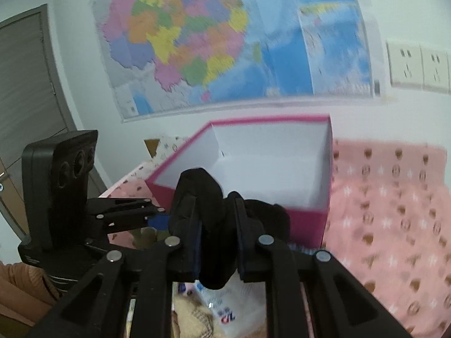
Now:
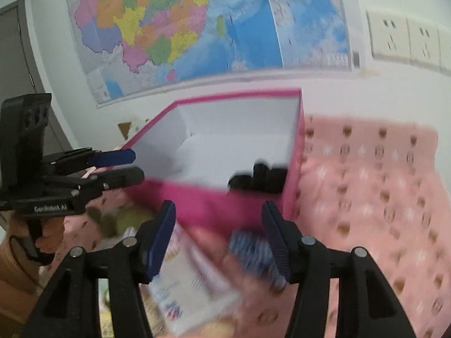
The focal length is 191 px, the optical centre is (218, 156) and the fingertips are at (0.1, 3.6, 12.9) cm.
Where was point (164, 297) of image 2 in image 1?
[217, 304]
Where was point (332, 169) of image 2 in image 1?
[356, 188]
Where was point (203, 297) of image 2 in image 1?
[252, 303]
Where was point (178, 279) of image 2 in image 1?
[230, 287]
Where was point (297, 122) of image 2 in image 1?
[327, 146]
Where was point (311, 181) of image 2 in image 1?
[338, 198]
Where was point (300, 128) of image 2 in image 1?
[333, 152]
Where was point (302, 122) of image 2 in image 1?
[332, 146]
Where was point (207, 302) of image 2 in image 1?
[256, 307]
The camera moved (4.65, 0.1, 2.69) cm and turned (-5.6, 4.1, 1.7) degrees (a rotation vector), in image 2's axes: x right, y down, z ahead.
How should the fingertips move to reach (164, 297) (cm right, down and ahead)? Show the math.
In image 1: (217, 304)
Lens distortion: too large to triangulate
Depth by eye ≈ 15.4 cm
Right of the camera ≈ -5.6 cm
Down from the camera ≈ 14.7 cm
Offset = (right, down, depth) − fingertips = (-5.6, 14.7, 15.4) − (0.1, 3.6, 12.9) = (-5.7, 11.1, 2.5) cm
Between the fingers? no
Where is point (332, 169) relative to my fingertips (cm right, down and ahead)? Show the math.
In image 1: (356, 188)
Lens distortion: too large to triangulate
Depth by eye ≈ 28.3 cm
Right of the camera ≈ 19.6 cm
Down from the camera ≈ 2.2 cm
Offset = (right, down, depth) − fingertips = (19.6, 2.2, 28.3) − (0.1, 3.6, 12.9) = (19.5, -1.4, 15.4) cm
Between the fingers? no
